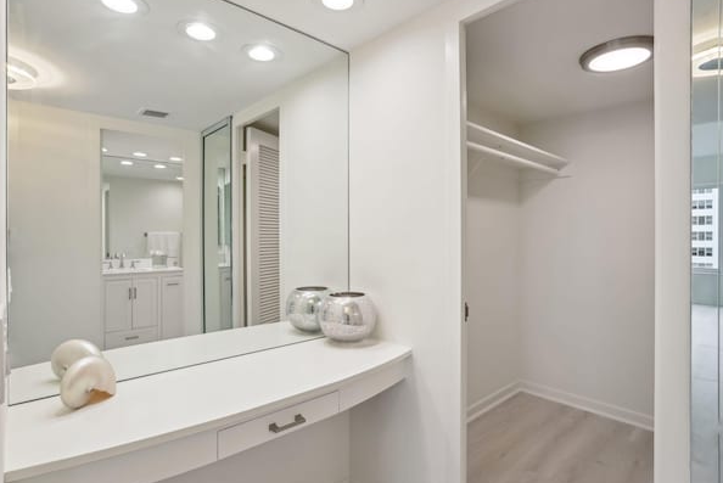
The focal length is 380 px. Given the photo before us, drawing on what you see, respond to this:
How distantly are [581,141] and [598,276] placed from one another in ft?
3.60

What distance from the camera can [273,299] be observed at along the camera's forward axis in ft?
6.62

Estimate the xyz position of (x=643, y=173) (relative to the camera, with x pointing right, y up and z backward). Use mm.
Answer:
(2061, 498, -2750)

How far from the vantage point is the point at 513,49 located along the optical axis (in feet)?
6.83

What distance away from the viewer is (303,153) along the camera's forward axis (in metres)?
2.14

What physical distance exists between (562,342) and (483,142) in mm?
1836

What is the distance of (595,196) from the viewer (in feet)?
9.77

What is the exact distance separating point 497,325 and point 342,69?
228 centimetres

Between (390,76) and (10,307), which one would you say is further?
(390,76)

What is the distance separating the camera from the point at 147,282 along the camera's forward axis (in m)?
1.59

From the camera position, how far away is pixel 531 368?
130 inches

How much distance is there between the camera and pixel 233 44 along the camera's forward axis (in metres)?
1.79

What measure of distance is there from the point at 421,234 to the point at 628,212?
2.05 m

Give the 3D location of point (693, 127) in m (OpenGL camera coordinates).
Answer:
(0.91, 0.31, -1.04)

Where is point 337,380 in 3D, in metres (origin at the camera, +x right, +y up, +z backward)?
(-0.09, -0.53, -1.42)

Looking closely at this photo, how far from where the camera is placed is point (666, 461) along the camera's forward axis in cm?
108

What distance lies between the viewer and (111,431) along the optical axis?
102 cm

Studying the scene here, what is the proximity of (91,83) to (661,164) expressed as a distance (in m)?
1.97

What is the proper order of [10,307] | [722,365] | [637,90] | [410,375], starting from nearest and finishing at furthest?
[722,365], [10,307], [410,375], [637,90]

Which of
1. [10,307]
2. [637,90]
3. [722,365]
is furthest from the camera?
[637,90]

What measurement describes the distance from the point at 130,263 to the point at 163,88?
2.52 feet

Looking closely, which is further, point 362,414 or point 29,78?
point 362,414

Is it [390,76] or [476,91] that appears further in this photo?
[476,91]
